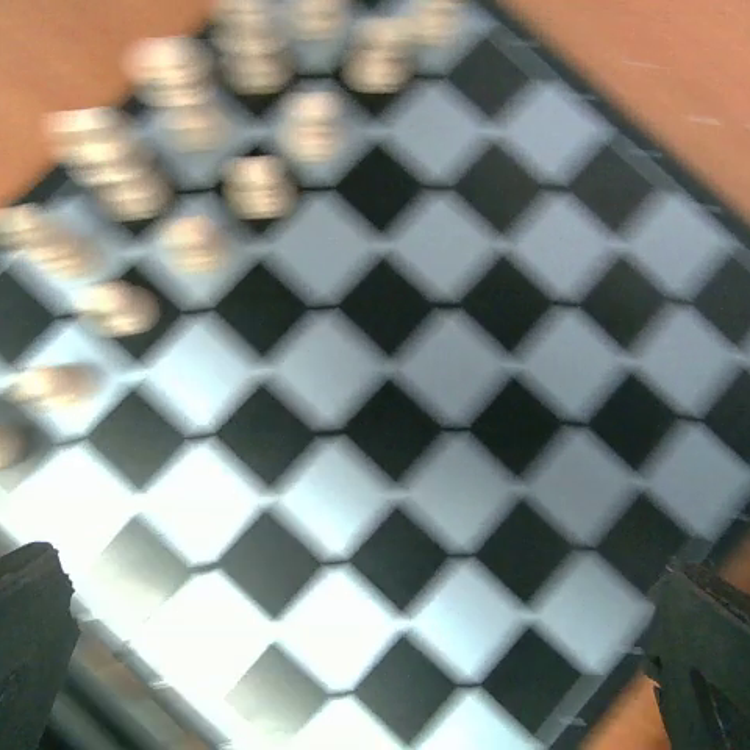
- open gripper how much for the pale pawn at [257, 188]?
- I'd say 2.5 centimetres.
